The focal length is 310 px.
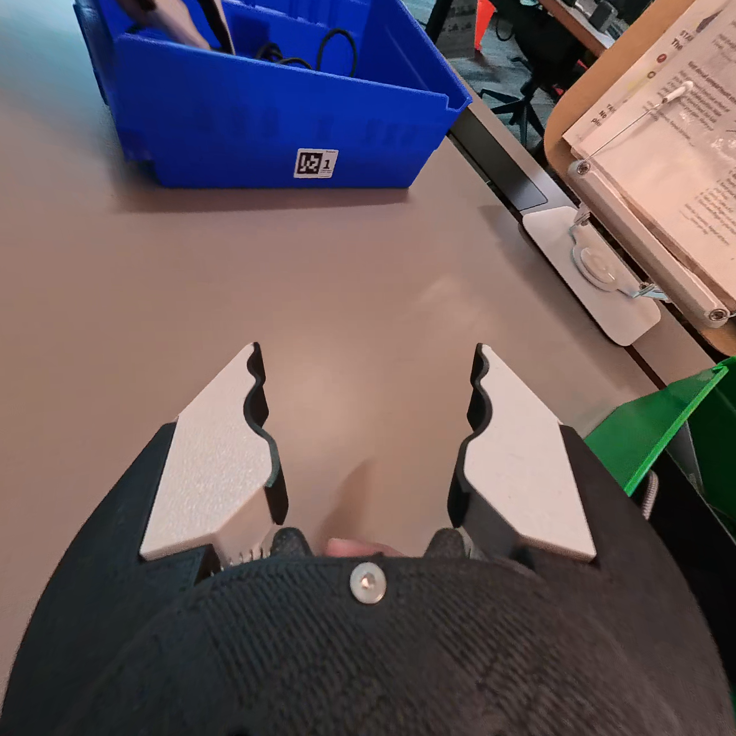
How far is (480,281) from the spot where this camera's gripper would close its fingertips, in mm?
255

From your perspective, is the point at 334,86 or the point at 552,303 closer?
the point at 334,86

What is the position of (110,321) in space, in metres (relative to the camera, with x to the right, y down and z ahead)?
(-0.169, -0.031, 0.203)

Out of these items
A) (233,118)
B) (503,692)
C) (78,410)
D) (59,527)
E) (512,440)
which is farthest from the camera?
(233,118)

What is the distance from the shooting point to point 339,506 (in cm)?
20.7

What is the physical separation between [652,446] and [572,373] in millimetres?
172

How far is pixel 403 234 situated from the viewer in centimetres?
34.1

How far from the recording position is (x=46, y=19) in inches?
11.20

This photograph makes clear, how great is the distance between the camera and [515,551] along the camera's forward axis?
0.202ft

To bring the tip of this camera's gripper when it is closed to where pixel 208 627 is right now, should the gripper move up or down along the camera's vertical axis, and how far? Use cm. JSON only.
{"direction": "down", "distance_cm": 5.2}

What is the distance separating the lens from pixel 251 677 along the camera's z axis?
0.133 feet

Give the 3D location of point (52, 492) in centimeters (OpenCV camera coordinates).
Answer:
(-16.5, 6.5, 16.1)

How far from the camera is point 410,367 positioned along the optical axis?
273 mm

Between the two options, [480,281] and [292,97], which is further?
[480,281]

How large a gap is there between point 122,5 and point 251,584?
40.6 cm

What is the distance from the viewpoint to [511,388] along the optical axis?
0.099 metres

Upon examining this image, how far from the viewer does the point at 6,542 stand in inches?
5.84

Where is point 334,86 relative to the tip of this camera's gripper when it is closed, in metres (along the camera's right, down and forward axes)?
(-0.025, -0.195, 0.077)

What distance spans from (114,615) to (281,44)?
0.509 metres

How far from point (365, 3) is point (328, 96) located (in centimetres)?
24.4

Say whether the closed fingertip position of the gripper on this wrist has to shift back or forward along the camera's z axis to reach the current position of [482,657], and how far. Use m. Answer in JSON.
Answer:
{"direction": "back", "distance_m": 0.110}

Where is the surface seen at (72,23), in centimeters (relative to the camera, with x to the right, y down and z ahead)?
(-28.1, -32.8, 29.3)

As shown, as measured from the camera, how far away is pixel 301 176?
0.982ft

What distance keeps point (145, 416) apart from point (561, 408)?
0.361 m

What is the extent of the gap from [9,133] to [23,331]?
0.557 ft

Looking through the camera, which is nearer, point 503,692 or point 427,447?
point 503,692

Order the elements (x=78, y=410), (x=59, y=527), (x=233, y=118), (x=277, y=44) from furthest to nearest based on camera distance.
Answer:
(x=277, y=44), (x=233, y=118), (x=78, y=410), (x=59, y=527)
